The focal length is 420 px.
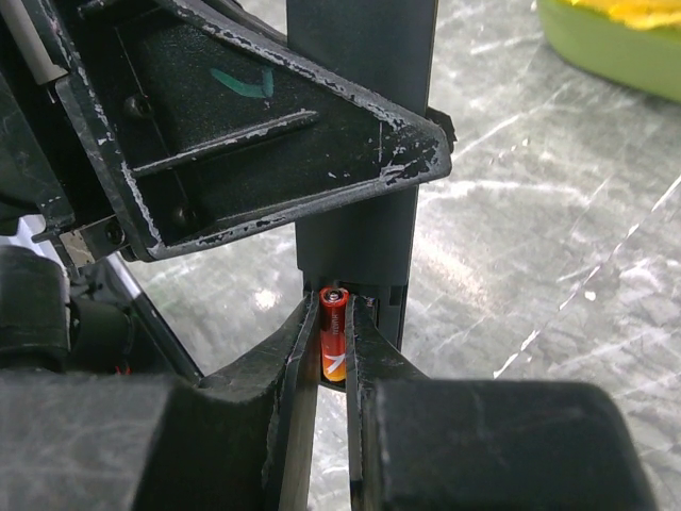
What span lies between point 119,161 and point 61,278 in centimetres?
25.0

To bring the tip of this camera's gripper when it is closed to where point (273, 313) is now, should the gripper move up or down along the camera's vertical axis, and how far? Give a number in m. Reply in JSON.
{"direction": "down", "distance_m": 0.032}

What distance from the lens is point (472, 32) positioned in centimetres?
37.4

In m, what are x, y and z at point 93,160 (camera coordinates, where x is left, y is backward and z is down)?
(0.065, -0.105, -0.024)

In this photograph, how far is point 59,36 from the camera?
97 mm

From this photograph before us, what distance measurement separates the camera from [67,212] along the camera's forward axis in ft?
0.352

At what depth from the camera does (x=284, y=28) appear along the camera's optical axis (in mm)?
438

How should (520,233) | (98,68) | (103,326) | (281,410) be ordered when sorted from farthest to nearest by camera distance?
1. (103,326)
2. (520,233)
3. (98,68)
4. (281,410)

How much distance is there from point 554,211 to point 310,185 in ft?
0.838

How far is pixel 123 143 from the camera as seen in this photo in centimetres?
10.5

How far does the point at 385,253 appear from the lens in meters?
0.138

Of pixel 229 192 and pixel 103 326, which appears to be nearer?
pixel 229 192

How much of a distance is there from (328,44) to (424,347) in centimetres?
24.5

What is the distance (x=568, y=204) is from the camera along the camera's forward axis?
30.9 centimetres

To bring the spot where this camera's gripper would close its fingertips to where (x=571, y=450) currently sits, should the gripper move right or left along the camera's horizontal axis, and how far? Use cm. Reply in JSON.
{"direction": "right", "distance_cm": 2.2}

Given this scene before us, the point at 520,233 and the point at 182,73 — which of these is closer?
the point at 182,73

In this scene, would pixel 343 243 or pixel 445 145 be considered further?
pixel 343 243

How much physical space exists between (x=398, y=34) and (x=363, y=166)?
0.034m

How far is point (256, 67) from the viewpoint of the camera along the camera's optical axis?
106mm

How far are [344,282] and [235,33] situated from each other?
8.2 cm

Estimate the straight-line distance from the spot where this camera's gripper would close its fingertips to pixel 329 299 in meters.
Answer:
0.008

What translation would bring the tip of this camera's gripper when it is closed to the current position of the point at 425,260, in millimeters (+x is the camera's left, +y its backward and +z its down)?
(-66, -180, -13)

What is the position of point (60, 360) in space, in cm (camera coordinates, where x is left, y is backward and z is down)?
(19.9, -28.6, 7.4)

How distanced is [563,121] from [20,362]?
0.421 meters

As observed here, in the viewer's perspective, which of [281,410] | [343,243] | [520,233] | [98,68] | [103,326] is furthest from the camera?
[103,326]

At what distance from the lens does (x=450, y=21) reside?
1.259 ft

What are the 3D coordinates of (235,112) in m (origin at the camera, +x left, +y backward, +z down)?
(0.030, -0.111, -0.037)
